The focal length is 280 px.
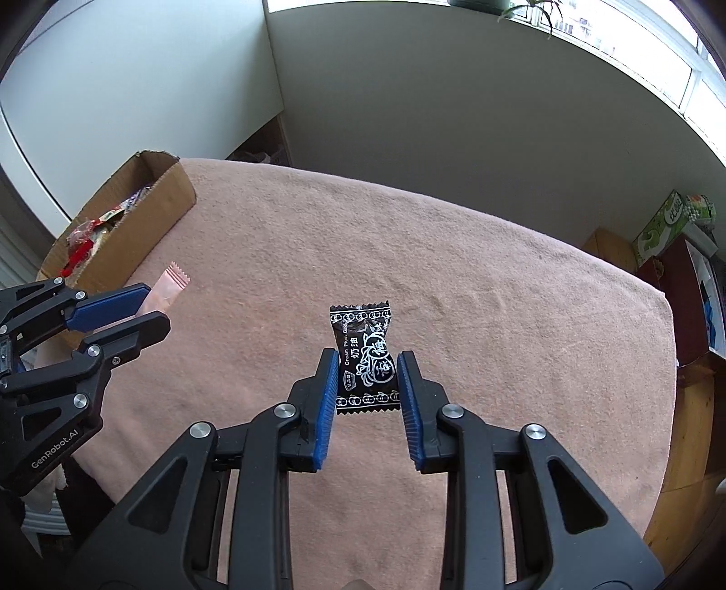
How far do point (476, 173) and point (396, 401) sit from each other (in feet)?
2.222

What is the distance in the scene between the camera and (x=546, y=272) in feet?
0.708

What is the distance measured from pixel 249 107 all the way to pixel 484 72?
548 millimetres

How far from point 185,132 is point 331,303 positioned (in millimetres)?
507

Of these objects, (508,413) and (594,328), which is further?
(594,328)

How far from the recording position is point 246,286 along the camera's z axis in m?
0.223

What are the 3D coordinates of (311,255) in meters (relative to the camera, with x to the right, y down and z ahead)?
(-0.045, -0.026, 0.236)

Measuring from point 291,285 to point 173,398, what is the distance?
13.9 cm

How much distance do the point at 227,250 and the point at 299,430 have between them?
0.219m

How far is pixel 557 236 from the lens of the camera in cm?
66.4

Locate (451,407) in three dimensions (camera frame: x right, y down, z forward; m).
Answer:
(0.027, 0.038, 0.078)

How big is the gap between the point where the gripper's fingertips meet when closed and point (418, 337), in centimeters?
7.6

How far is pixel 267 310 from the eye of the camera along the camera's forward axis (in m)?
0.211

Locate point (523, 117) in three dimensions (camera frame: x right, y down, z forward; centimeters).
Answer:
(34.5, -36.6, 45.2)

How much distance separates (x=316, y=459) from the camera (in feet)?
0.208

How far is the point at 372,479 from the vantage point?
0.146 m

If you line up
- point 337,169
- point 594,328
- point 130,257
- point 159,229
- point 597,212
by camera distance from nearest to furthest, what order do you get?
point 594,328 → point 130,257 → point 159,229 → point 597,212 → point 337,169

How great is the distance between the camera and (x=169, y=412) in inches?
6.52

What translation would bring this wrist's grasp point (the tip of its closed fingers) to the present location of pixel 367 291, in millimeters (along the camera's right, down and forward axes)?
(2, -32, 87)

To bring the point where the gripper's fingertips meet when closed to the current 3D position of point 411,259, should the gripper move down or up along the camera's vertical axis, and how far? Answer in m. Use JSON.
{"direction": "up", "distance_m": 0.058}

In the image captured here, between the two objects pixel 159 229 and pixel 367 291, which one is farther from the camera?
pixel 159 229

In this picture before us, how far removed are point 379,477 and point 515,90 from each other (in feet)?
2.172

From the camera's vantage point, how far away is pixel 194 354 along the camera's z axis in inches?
7.58

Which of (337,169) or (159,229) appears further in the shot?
(337,169)

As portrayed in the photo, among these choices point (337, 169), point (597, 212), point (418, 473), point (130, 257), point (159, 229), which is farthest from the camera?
point (337, 169)

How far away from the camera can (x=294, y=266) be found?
0.230 meters

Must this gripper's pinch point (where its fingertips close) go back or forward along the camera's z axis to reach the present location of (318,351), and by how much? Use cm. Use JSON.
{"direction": "forward", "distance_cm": 6.4}
